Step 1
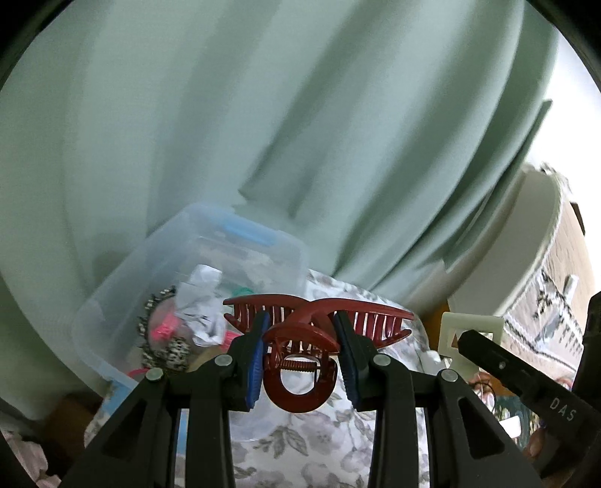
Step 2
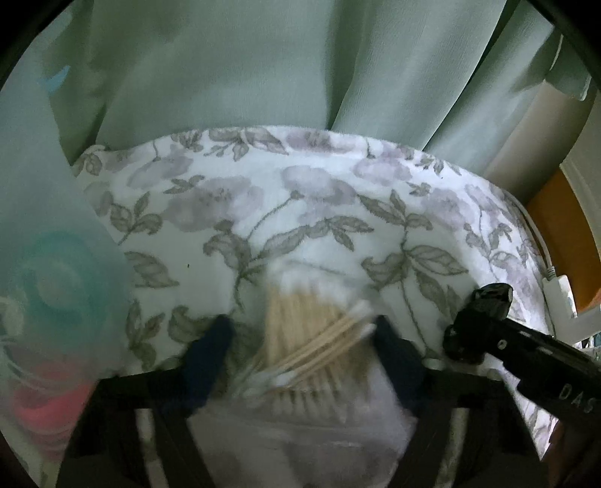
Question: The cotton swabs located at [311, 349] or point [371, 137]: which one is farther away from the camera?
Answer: point [371, 137]

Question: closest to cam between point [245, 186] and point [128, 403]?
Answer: point [128, 403]

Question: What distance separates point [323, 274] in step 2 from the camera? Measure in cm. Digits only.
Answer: 14.1

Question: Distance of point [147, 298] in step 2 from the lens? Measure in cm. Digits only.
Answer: 12.0

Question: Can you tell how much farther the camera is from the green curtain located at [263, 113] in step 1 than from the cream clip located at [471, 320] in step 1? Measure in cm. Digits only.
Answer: 23.0

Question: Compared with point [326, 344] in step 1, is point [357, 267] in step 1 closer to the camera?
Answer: no

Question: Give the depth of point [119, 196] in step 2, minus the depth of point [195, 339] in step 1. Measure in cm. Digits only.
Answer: -10.5

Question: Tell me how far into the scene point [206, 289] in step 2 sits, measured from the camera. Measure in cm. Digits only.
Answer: 12.9

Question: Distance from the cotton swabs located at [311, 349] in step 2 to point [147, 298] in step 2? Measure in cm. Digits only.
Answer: 10.4

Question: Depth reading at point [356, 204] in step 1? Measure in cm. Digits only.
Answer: 48.2

